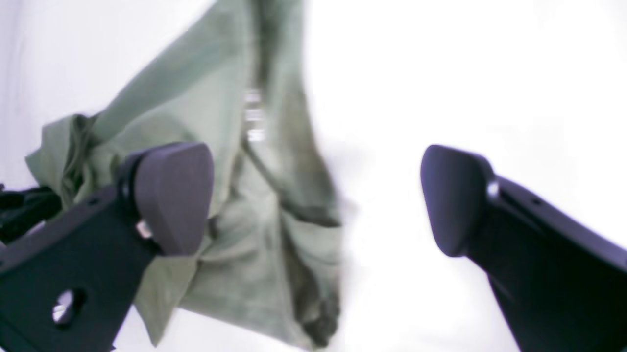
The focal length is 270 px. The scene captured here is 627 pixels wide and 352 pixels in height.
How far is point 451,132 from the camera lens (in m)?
0.12
